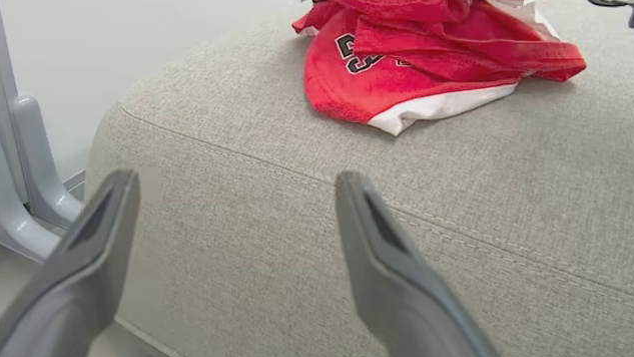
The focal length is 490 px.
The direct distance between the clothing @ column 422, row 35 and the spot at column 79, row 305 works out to 33.7 cm.
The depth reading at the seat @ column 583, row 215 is 29.9 cm.
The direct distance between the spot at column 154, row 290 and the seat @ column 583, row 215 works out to 30.6 cm.
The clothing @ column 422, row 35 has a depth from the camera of 36.4 cm.
